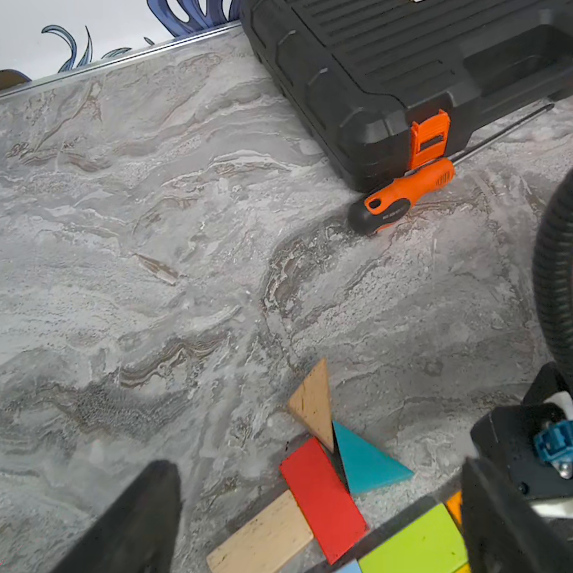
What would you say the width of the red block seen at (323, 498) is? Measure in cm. Approximately 3.0 cm.
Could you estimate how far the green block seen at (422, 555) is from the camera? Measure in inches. Its depth is about 9.9 in.
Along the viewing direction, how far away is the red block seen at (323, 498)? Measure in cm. Looks like 26.9 cm.
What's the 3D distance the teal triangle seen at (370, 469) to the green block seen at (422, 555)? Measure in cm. approx 5.1 cm
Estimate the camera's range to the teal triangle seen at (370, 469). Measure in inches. 10.7 in, roughly.
